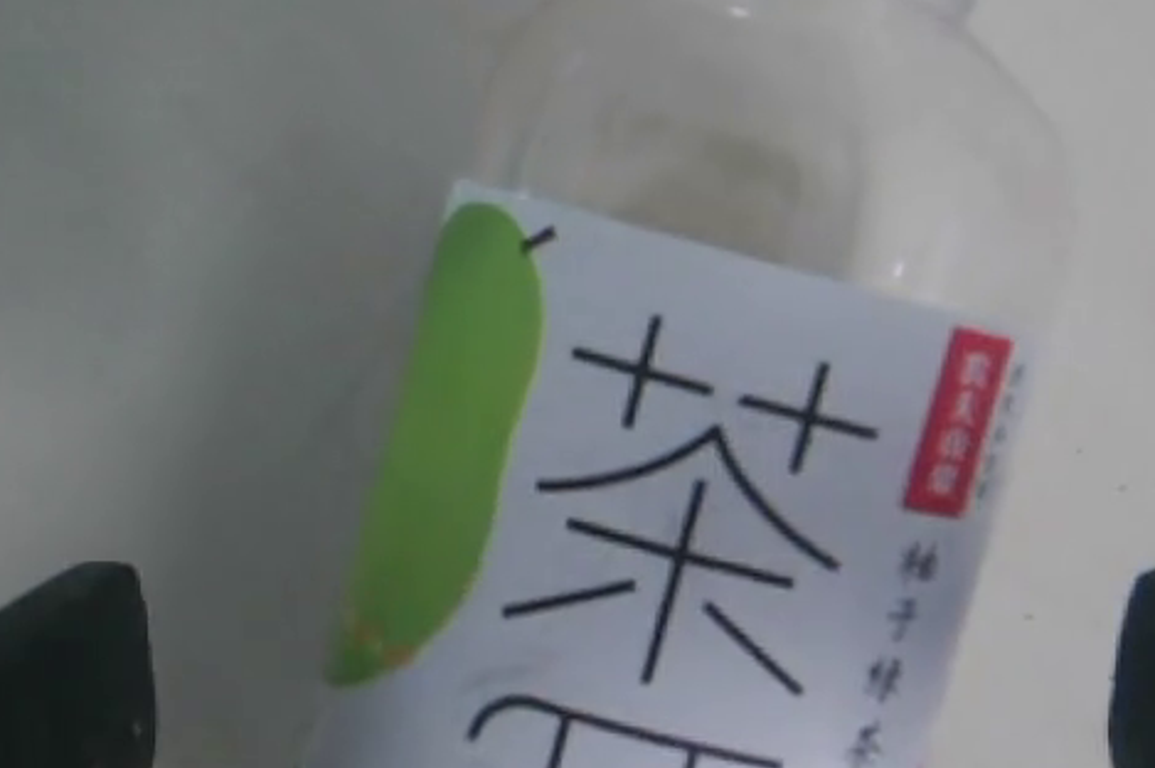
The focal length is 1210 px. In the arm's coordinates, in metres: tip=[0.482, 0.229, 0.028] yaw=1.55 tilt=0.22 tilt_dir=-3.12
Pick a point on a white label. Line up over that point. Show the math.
White label: pixel (661, 756)
Spot straight below the gripper: (626, 641)
Error right in the picture ~ 0.003 m
Error up in the picture ~ -0.005 m
Picture right, in the arm's axes = (cos(yaw), sin(yaw)) = (cos(1.55), sin(1.55)) = (0.021, 1.000)
Picture up, in the arm's axes = (-sin(yaw), cos(yaw)) = (-1.000, 0.021)
Move = error right * picture right + error up * picture up = 0.003 * (0.021, 1.000) + (-0.005) * (-1.000, 0.021) = (0.005, 0.003) m
Target = tip + move = (0.482, 0.229) + (0.005, 0.003) = (0.487, 0.232) m
Length of the move = sqrt(0.005**2 + 0.003**2) = 0.006 m
Lined up before the move (within 0.02 m)? 0.006 < 0.02, so yes
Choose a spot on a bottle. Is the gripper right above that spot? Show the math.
Bottle: pixel (769, 193)
Spot straight below the gripper: (626, 641)
Error right in the picture ~ 0.013 m
Error up in the picture ~ 0.044 m
Picture right, in the arm's axes = (cos(yaw), sin(yaw)) = (cos(1.55), sin(1.55)) = (0.021, 1.000)
Picture up, in the arm's axes = (-sin(yaw), cos(yaw)) = (-1.000, 0.021)
Move = error right * picture right + error up * picture up = 0.013 * (0.021, 1.000) + 0.044 * (-1.000, 0.021) = (-0.044, 0.014) m
Target = tip + move = (0.482, 0.229) + (-0.044, 0.014) = (0.438, 0.243) m
Length of the move = sqrt((-0.044)**2 + 0.014**2) = 0.046 m
Lined up (within 0.02 m)? 0.046 >= 0.02, so no
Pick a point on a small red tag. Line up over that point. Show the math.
Small red tag: pixel (973, 417)
Spot straight below the gripper: (626, 641)
Error right in the picture ~ 0.030 m
Error up in the picture ~ 0.025 m
Picture right, in the arm's axes = (cos(yaw), sin(yaw)) = (cos(1.55), sin(1.55)) = (0.021, 1.000)
Picture up, in the arm's axes = (-sin(yaw), cos(yaw)) = (-1.000, 0.021)
Move = error right * picture right + error up * picture up = 0.030 * (0.021, 1.000) + 0.025 * (-1.000, 0.021) = (-0.024, 0.031) m
Target = tip + move = (0.482, 0.229) + (-0.024, 0.031) = (0.458, 0.260) m
Length of the move = sqrt((-0.024)**2 + 0.031**2) = 0.039 m
Lined up before the move (within 0.02 m)? 0.039 >= 0.02, so no
